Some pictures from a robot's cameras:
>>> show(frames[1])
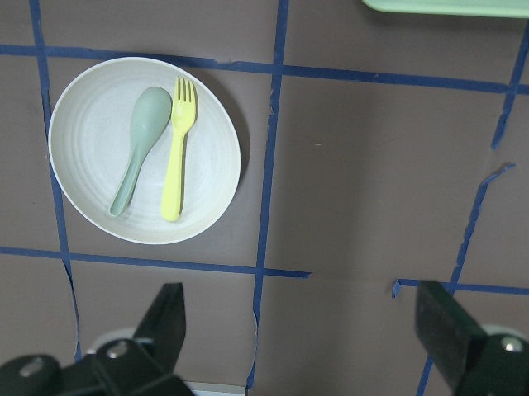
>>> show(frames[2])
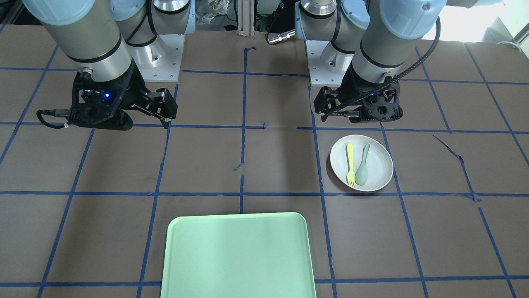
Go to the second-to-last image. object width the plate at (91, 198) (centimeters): 20
